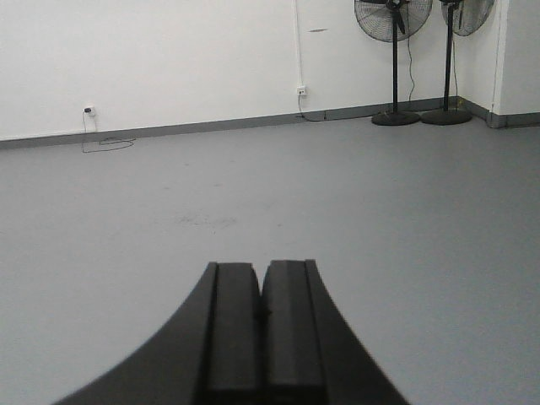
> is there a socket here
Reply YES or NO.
YES
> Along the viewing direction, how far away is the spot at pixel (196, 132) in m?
4.04 meters
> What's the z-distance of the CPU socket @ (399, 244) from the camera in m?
no CPU socket in view
